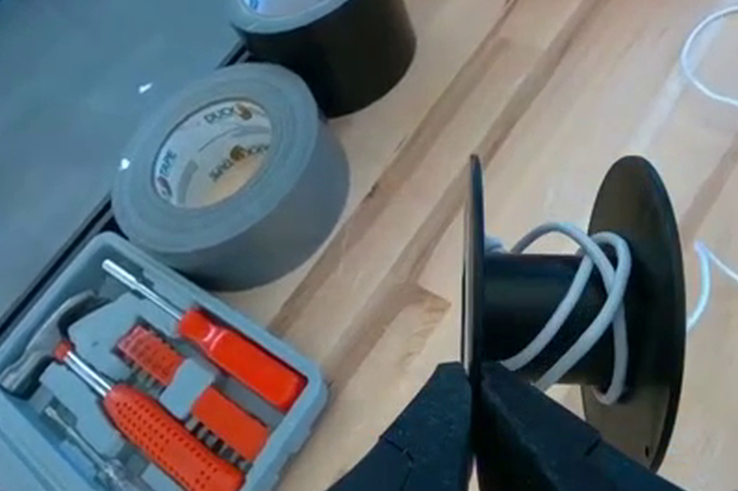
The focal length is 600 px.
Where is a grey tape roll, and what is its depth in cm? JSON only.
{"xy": [238, 134], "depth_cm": 38.6}
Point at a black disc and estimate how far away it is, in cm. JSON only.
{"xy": [633, 421], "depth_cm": 12.4}
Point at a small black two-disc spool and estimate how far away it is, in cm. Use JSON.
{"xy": [514, 282], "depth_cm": 12.8}
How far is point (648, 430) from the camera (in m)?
0.119
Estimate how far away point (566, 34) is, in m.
0.379
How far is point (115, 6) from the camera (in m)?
2.190
